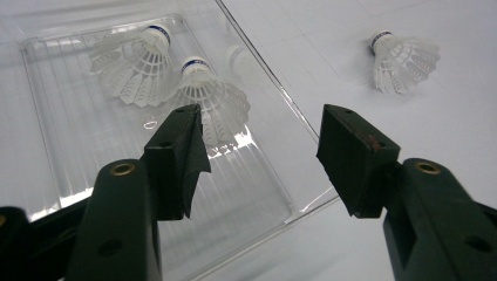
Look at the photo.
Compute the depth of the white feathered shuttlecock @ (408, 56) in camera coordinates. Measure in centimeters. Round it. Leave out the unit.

28

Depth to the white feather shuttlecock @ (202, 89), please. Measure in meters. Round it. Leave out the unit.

0.22

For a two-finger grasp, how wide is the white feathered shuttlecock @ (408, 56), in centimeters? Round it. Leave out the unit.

6

